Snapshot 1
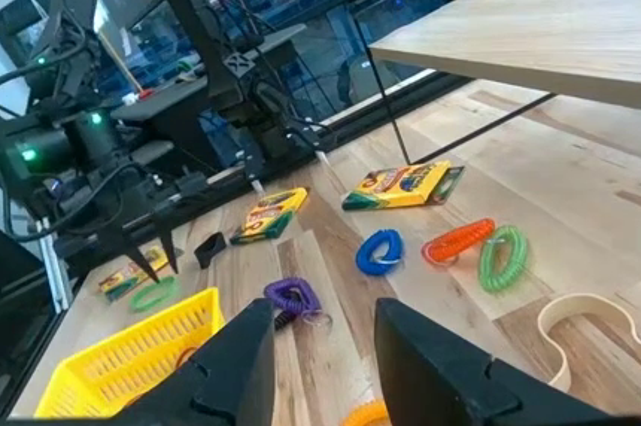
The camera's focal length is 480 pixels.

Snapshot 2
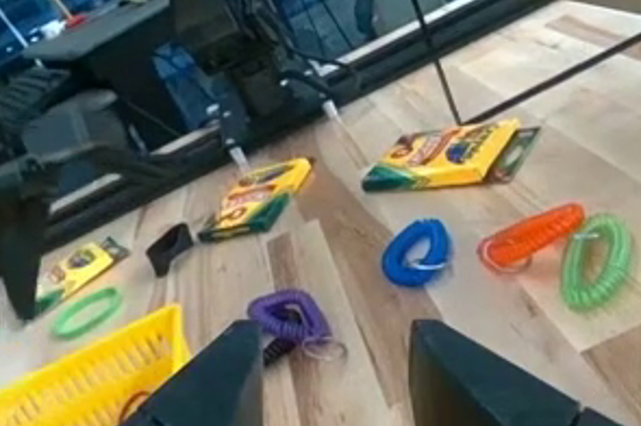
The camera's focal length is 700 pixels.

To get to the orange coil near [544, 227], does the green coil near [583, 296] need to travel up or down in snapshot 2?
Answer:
up
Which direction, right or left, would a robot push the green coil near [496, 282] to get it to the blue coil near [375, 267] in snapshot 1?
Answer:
left
